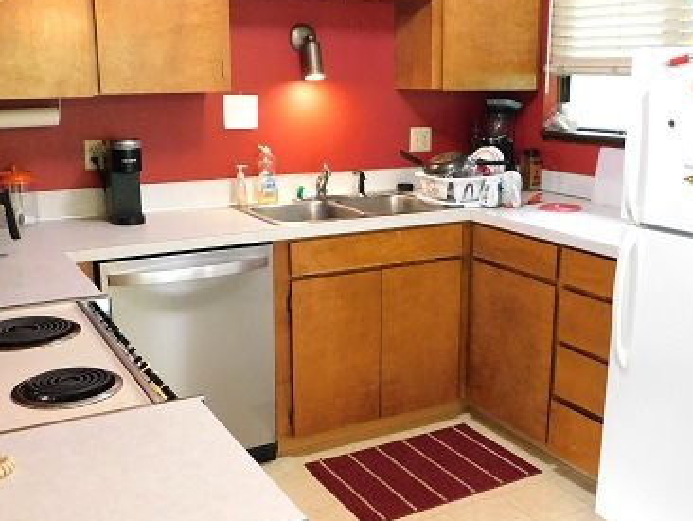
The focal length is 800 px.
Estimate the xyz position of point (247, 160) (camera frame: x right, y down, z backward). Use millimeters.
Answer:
(-417, -423, -3380)

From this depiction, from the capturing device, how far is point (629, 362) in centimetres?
234

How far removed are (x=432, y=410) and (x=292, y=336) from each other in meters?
0.77

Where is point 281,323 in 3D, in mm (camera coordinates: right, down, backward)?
(-238, 229, -2930)

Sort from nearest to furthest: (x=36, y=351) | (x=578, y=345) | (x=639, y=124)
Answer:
(x=36, y=351), (x=639, y=124), (x=578, y=345)

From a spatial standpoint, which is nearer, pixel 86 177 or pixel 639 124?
pixel 639 124

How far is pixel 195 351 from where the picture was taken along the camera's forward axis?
2.79 meters

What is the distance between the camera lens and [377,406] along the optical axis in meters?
3.20

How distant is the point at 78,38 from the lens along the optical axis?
271 cm

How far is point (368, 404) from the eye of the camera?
125 inches

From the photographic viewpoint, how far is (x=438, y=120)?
12.4ft

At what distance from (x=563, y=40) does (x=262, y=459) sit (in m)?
2.23

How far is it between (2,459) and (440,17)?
270cm

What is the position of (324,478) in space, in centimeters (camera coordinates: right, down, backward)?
(-8, 80, -293)

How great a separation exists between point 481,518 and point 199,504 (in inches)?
71.6

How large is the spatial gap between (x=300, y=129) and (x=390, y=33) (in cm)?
62

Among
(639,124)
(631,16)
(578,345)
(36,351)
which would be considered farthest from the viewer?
(631,16)

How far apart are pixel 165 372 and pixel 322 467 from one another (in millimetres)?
708

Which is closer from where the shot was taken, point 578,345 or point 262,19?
point 578,345

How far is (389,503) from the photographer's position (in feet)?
9.03

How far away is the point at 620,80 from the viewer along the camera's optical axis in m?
3.36

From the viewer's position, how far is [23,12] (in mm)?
2612

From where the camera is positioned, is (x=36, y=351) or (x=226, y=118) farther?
(x=226, y=118)
